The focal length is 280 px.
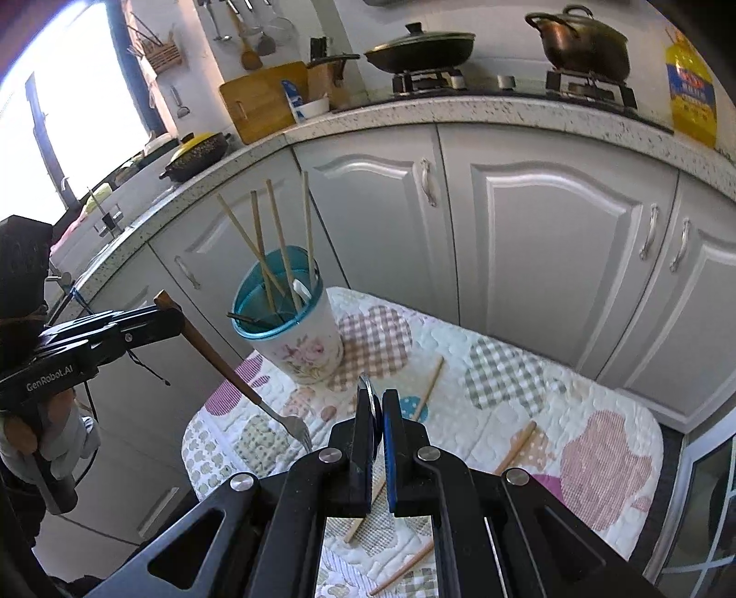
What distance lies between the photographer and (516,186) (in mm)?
413

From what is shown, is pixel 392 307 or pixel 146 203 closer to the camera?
pixel 392 307

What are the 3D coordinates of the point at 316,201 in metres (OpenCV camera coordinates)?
(-0.168, -0.384, 0.802)

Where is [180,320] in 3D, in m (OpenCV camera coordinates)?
(-0.119, -0.004, 0.148)

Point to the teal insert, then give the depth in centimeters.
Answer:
(255, 300), 34.4 centimeters

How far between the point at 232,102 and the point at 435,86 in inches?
26.88

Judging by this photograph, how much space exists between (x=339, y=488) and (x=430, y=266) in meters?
0.70

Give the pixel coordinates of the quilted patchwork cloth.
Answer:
(612, 441)

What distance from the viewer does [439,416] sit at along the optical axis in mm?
293

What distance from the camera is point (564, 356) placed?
62.0 cm

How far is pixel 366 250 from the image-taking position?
0.84 metres

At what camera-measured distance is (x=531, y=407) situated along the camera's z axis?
0.867 feet

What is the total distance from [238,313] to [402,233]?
49.5 cm

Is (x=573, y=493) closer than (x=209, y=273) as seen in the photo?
Yes

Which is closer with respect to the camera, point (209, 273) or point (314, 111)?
point (209, 273)

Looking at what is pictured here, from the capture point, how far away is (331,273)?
990 millimetres

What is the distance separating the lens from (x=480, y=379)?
306 mm

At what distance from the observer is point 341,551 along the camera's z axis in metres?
0.21

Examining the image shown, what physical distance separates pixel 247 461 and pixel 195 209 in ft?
1.86
